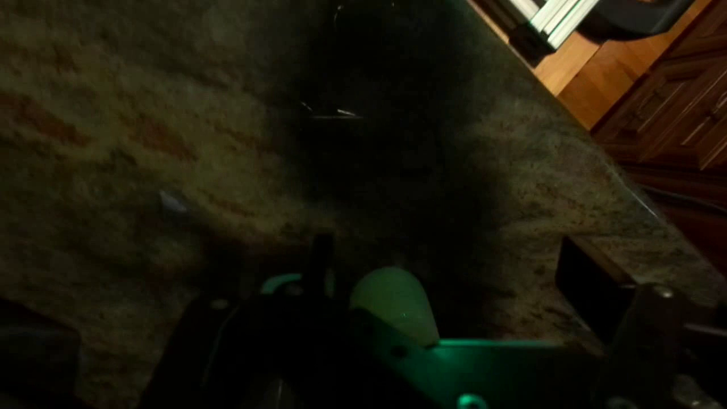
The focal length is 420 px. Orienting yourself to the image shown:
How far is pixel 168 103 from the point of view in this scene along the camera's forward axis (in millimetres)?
342

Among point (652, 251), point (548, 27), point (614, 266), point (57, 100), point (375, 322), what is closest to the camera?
point (375, 322)

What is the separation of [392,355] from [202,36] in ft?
1.088

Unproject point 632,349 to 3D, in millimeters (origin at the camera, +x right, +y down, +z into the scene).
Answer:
(55, 30, 87)

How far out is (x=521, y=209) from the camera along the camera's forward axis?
392 millimetres

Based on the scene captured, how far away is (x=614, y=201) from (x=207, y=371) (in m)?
0.416

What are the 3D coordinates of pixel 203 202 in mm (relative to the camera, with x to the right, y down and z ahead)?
(-141, -3, 360)

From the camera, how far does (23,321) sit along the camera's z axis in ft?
1.153

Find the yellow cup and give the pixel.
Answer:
[398,303]

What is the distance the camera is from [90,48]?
32.9 cm

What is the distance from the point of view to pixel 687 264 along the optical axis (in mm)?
419

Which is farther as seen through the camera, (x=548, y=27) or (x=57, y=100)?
(x=548, y=27)

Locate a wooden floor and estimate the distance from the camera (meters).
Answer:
(609, 82), 1.326 meters

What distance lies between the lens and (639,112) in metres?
1.228

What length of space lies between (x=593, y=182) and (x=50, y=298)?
499 millimetres

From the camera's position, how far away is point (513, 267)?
40.2 centimetres

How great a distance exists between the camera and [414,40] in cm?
35.4

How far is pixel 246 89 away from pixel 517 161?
0.247 metres

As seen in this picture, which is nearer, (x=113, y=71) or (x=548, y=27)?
(x=113, y=71)
